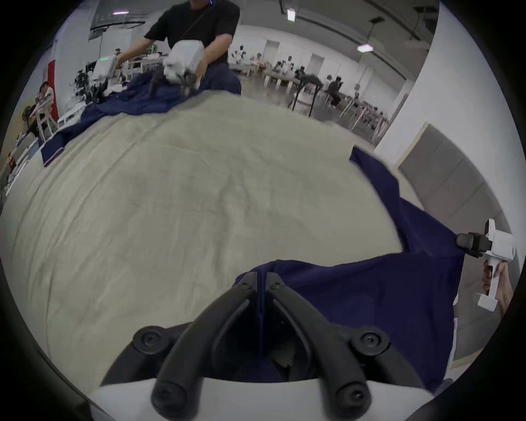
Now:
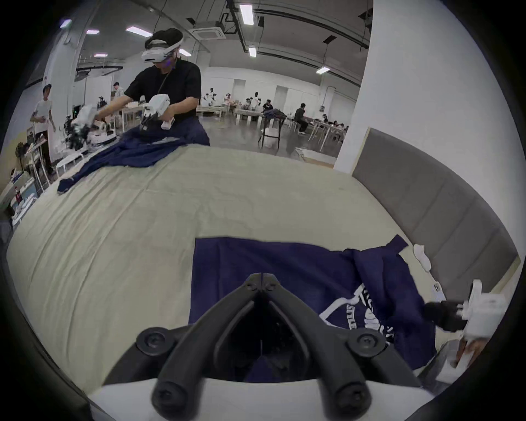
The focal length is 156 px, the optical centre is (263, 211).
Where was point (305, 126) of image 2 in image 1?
[337, 100]
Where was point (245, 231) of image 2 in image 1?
[305, 240]
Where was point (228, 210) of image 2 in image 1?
[274, 193]
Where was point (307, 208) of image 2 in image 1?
[373, 207]
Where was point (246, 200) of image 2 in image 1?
[301, 179]
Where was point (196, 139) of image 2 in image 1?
[225, 86]
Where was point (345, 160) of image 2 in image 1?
[392, 148]
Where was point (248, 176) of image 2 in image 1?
[296, 142]
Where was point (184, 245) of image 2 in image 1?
[195, 264]
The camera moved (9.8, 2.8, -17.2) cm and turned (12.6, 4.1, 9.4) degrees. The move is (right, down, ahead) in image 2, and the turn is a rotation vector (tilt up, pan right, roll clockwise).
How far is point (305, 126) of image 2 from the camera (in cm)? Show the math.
In image 1: (337, 100)
Lens distortion: too large to triangulate
Depth: about 592.1 cm
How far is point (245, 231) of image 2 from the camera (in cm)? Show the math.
In image 1: (305, 240)
Lens distortion: small
With the camera's turn undone = (305, 240) rotated by (-12.6, -4.1, -9.4) degrees = (303, 270)
Shift in x = 303 - 245 = 58 px
Pixels from centre = 303 - 263 = 40 px
Depth = (focal length * move right - pixels from centre * move ahead) / shift = (156 * 9.8 - 40 * (-17.2)) / 58 = (1528.8 - (-688)) / 58 = 2216.8 / 58 = 38.2 cm
